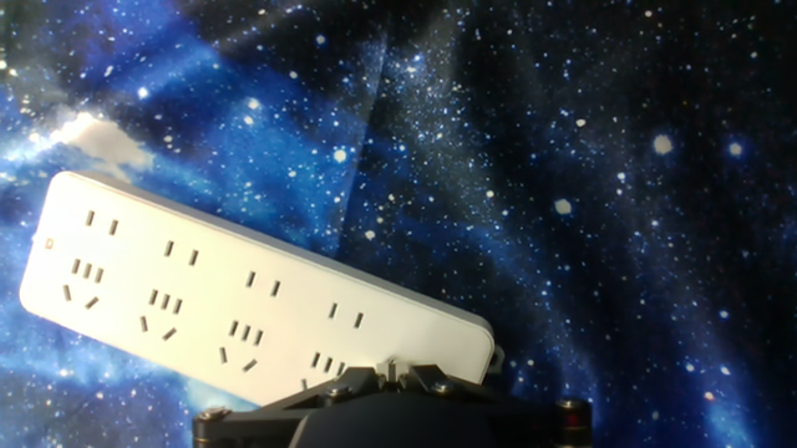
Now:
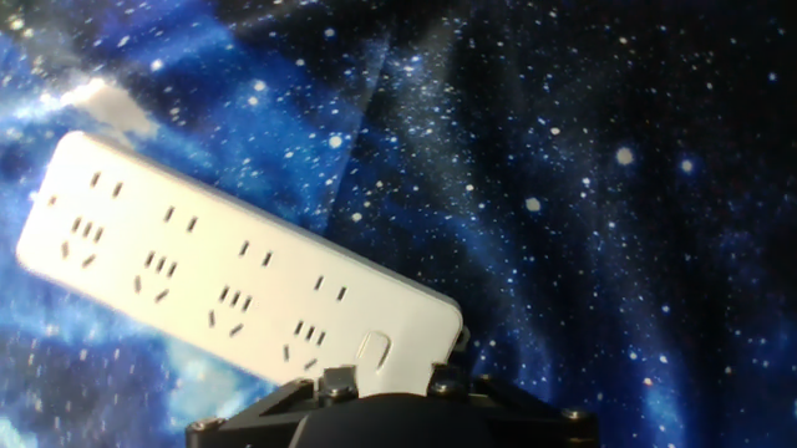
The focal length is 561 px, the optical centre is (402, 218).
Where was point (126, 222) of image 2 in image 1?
[125, 261]
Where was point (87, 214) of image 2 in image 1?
[86, 255]
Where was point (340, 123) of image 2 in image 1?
[343, 136]
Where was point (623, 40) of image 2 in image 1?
[648, 13]
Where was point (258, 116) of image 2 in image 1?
[255, 136]
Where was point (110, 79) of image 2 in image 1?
[97, 112]
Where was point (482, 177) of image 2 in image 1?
[503, 181]
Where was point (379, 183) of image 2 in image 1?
[390, 196]
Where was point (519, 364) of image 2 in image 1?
[562, 384]
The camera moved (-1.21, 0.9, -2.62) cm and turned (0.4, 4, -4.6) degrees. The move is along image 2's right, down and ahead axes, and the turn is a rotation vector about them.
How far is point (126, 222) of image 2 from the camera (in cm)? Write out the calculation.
Same point in image 1: (125, 261)
Lens distortion: small
Corrected for the turn = (125, 261) rotated by (-0.4, -4, 4.6) degrees = (71, 242)
Shift in x = 71 − 126 = -55 px
Pixels from centre = 71 − 402 = -331 px
Depth = (focal length × move right − pixels from centre × move ahead) / shift = (561 × (-1.21) − (-331) × (-2.62)) / (-55) = (-678.81 − 867.22) / (-55) = -1546.03 / (-55) = 28.1 cm
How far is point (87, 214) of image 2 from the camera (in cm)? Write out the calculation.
Same point in image 1: (86, 255)
Lens distortion: small
Corrected for the turn = (86, 255) rotated by (-0.4, -4, 4.6) degrees = (30, 232)
Shift in x = 30 − 87 = -57 px
Pixels from centre = 30 − 402 = -372 px
Depth = (focal length × move right − pixels from centre × move ahead) / shift = (561 × (-1.21) − (-372) × (-2.62)) / (-57) = (-678.81 − 974.64) / (-57) = -1653.45 / (-57) = 29.0 cm
